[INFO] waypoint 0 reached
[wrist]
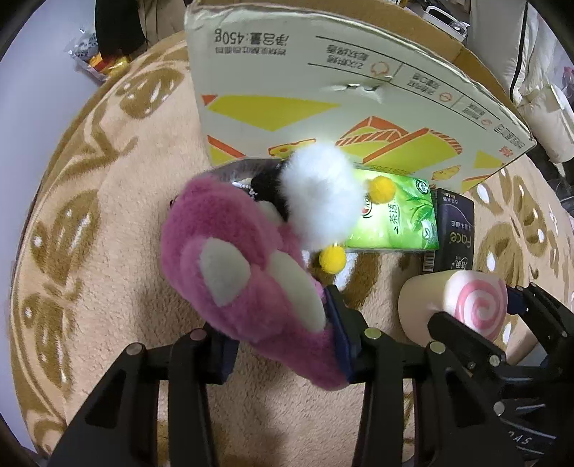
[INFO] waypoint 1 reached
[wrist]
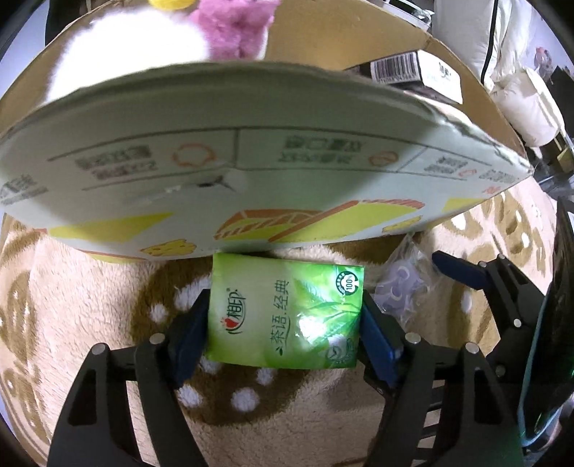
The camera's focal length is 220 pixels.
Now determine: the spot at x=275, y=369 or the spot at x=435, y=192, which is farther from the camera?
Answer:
The spot at x=275, y=369.
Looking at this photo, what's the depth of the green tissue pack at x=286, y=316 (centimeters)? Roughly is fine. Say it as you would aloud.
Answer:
Nine centimetres.
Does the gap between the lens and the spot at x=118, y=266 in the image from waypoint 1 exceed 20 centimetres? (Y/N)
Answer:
N.
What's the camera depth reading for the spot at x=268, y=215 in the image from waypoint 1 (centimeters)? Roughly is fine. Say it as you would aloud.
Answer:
Seven centimetres.
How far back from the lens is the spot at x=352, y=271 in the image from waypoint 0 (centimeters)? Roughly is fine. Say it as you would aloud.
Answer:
Fourteen centimetres.
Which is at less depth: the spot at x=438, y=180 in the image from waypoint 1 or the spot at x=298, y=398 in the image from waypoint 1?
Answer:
The spot at x=438, y=180 in the image from waypoint 1.
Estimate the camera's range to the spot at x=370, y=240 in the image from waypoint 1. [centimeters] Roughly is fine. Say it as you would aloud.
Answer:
Fifteen centimetres.
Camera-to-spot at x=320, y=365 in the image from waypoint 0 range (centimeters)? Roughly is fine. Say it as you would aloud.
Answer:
Seven centimetres.
